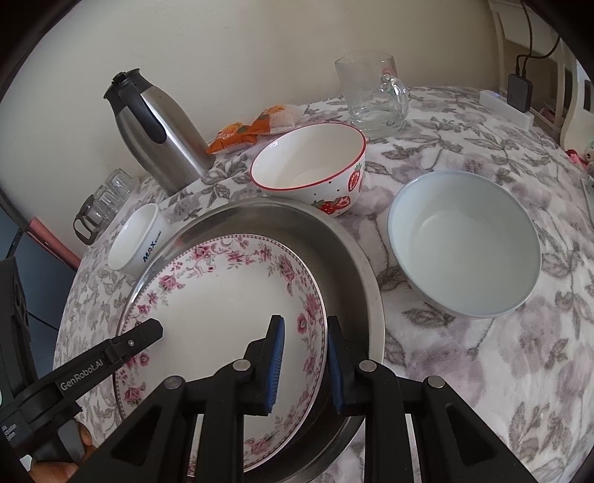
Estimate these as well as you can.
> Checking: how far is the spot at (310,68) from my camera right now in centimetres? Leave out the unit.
36.7
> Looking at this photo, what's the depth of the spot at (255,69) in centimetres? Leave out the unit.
36.6
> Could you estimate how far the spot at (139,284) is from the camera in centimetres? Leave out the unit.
18.6
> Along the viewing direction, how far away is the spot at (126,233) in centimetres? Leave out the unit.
28.3
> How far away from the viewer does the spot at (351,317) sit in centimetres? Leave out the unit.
11.5
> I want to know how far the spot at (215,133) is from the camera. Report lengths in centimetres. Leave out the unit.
49.8
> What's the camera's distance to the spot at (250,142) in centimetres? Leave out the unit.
35.8
